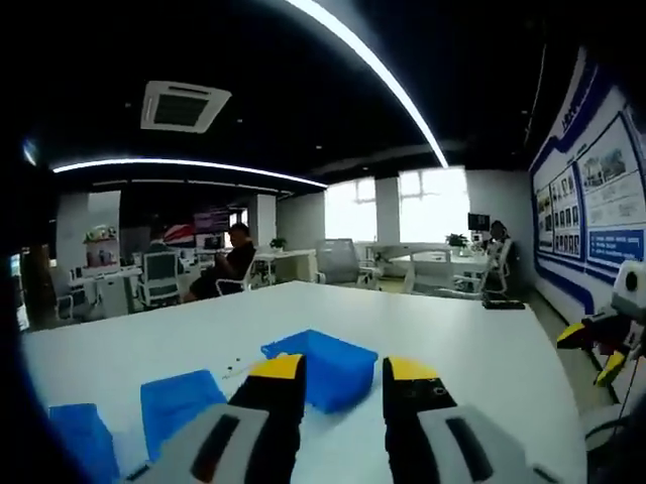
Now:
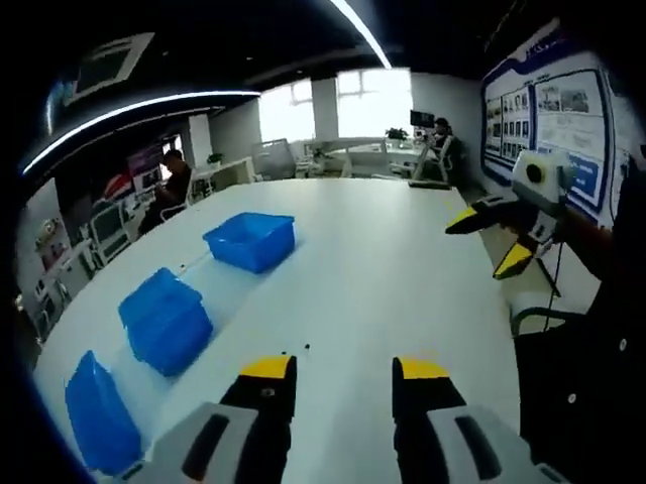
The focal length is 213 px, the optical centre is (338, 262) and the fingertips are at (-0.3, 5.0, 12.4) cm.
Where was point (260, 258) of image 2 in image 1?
[332, 398]
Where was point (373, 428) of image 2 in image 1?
out of view
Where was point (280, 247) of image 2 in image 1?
[355, 390]
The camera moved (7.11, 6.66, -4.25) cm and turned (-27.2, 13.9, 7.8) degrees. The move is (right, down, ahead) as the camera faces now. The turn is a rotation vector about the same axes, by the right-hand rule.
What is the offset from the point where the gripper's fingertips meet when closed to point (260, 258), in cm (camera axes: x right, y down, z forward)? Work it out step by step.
Match in image 1: (332, 398)
Lens distortion: too large to triangulate
Estimated depth ≈ 32.8 cm
Right of the camera ≈ -12.5 cm
Down from the camera ≈ -0.6 cm
Offset = (right, down, depth) - fingertips = (-12.5, -0.6, 32.8) - (-0.3, 5.0, 12.4) = (-12.2, -5.6, 20.4) cm
Between the fingers? no
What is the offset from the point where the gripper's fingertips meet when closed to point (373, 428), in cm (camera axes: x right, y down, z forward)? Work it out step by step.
Match in image 1: out of view, so can't triangulate
Estimated depth ≈ 13.9 cm
Right of the camera ≈ 3.0 cm
Down from the camera ≈ 14.1 cm
Offset = (right, down, depth) - fingertips = (3.0, 14.1, 13.9) - (-0.3, 5.0, 12.4) = (3.3, 9.1, 1.5) cm
Between the fingers? no
